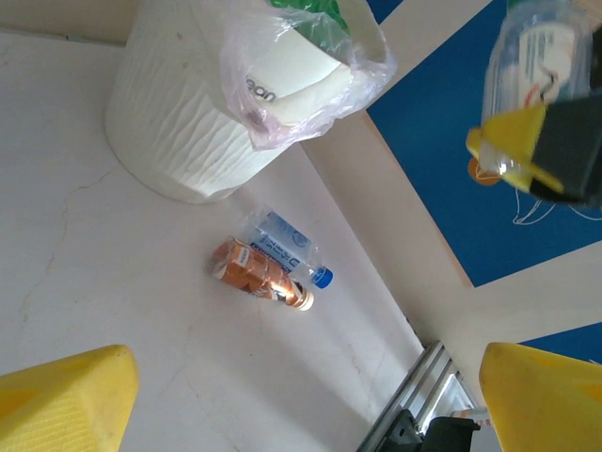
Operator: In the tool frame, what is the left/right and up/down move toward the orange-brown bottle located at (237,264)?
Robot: left: 8.3 cm, then down: 17.0 cm
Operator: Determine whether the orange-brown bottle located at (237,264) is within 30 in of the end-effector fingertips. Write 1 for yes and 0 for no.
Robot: 1
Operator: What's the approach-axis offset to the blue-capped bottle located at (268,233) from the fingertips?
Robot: about 39.9 cm
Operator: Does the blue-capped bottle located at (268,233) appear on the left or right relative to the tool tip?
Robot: left
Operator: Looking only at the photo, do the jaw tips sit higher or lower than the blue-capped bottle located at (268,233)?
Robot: lower
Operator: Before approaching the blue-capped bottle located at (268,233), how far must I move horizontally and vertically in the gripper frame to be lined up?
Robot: left: 5.1 cm, then down: 16.5 cm
